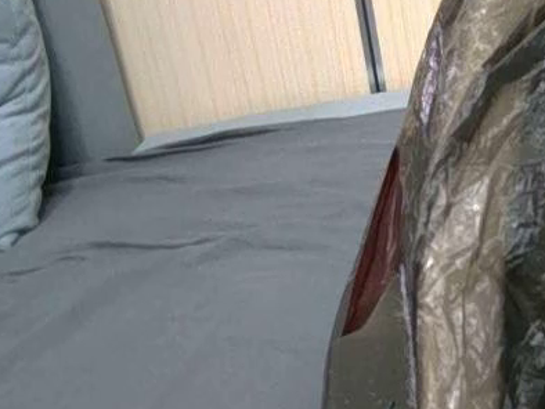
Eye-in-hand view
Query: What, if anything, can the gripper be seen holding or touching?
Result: The gripper cannot be clearly seen holding or touching any identifiable object.
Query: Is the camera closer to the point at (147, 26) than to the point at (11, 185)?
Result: No
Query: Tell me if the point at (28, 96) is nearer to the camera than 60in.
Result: Yes
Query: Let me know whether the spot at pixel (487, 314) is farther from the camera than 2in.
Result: Yes
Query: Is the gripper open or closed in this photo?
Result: It cannot be determined whether the gripper is open or closed, because its jaws are not clearly visible.
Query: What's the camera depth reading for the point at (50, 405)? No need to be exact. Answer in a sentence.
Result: From where the picture was taken, the point at (50, 405) is about 22in away.
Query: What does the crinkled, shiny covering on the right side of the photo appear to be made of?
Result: It appears to be made of thin, translucent plastic film.
